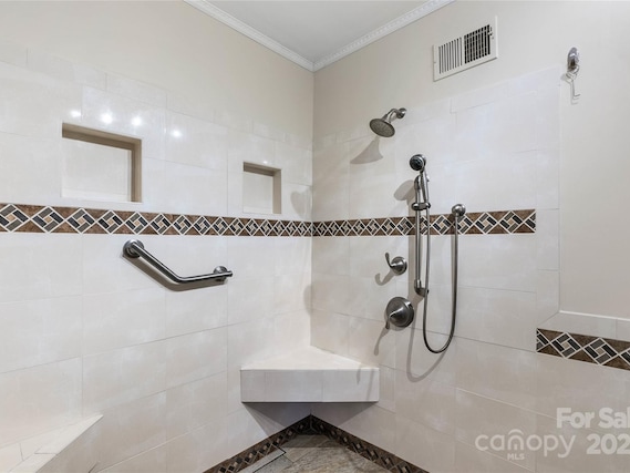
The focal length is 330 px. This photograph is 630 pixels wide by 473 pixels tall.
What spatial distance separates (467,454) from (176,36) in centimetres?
244

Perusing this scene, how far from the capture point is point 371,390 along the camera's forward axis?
1.88 meters

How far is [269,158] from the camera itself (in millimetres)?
1997

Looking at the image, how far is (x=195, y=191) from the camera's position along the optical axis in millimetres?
1658

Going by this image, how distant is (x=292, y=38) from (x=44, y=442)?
2256mm

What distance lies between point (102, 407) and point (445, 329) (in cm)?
157

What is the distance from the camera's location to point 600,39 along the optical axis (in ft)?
4.10

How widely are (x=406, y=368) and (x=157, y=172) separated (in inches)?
63.0

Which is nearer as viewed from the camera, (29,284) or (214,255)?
(29,284)

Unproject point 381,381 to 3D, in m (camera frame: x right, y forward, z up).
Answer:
(0.38, 1.87, -0.82)

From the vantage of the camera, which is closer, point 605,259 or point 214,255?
point 605,259

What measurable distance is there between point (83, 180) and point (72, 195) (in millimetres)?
82

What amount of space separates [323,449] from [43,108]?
2217 millimetres

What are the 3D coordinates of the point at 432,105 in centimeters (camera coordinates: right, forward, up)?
(61, 170, 68)

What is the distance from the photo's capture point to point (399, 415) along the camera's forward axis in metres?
1.79

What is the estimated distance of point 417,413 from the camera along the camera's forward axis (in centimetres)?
172

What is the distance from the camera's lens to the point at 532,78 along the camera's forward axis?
1.40m

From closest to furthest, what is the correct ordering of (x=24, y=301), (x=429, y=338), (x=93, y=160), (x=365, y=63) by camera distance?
(x=24, y=301) → (x=93, y=160) → (x=429, y=338) → (x=365, y=63)

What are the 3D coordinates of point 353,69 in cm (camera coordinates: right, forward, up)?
(24, 205, 104)

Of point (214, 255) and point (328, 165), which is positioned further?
point (328, 165)

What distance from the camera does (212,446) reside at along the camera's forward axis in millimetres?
1722

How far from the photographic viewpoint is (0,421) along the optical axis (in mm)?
1144

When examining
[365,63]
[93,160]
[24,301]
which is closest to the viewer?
[24,301]
